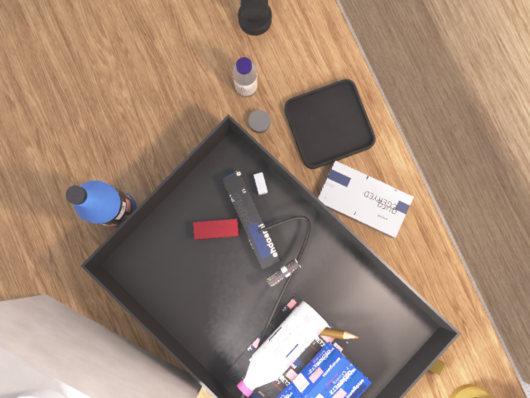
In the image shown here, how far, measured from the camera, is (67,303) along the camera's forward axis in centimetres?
127.8

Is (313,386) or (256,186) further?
(256,186)

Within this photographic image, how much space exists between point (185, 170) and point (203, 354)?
37.5 centimetres

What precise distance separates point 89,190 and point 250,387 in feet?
1.49

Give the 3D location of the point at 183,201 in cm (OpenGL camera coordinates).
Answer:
(-17.0, -0.4, -129.5)

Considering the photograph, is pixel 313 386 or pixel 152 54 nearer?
pixel 313 386

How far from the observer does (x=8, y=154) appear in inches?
51.48

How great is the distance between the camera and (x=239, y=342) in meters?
1.27

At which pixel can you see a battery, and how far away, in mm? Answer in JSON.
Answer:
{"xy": [283, 273], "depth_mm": 1202}

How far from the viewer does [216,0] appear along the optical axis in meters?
1.34

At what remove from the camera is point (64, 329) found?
1099 millimetres

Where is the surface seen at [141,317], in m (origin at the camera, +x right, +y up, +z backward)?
(-0.235, -0.226, -1.184)

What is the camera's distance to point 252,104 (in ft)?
4.33

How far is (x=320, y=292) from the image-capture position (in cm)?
127.7

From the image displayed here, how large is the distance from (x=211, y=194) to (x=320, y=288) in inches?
11.71

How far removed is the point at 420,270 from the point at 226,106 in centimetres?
53.0

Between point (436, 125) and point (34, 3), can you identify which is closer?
point (34, 3)

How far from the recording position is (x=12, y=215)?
129.5cm
